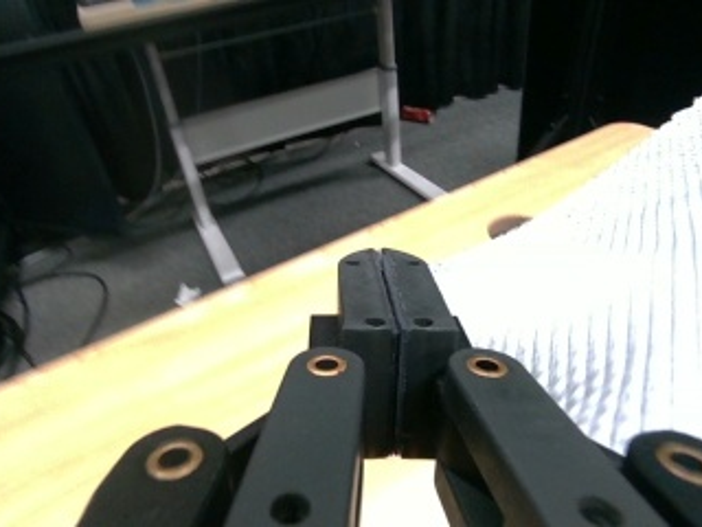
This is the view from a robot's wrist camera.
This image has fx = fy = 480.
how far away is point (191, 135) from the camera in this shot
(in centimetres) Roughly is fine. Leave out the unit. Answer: 144
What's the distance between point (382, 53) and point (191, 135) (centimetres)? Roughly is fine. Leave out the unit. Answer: 68
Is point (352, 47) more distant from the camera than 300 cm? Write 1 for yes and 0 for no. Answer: 0
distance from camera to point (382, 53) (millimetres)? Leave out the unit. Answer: 1576
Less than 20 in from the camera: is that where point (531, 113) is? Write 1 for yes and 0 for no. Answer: 0
